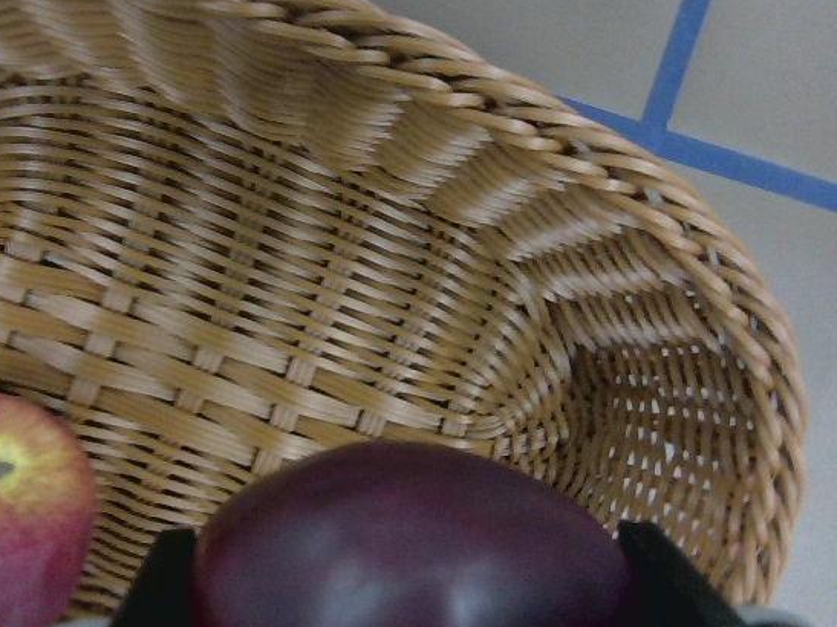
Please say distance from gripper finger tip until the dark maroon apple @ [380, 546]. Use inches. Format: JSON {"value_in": 1.0}
